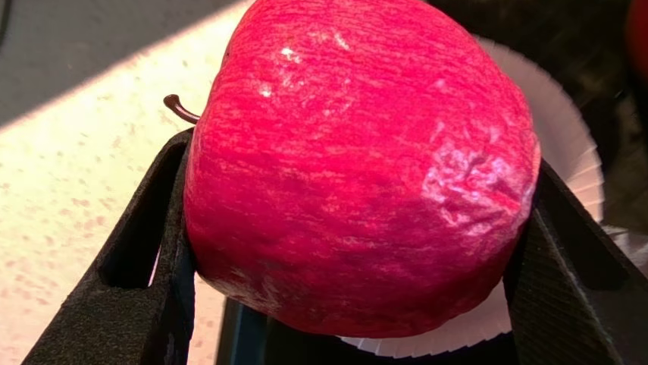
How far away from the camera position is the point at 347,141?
0.263 ft

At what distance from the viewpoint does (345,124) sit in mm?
80

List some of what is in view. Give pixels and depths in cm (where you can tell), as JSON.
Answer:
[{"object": "red apple", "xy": [360, 156]}, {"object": "white fluted paper plate", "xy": [565, 133], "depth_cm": 16.4}]

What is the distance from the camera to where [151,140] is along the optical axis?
0.231 m

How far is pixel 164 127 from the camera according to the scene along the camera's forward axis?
0.232 metres

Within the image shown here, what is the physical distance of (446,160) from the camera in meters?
0.082

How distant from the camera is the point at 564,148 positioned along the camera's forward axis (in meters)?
0.164

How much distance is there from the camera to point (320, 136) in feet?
0.259

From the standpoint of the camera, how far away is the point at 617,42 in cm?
17.7

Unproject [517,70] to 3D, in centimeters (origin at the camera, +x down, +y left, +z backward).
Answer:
(-4.0, -6.9, -17.5)
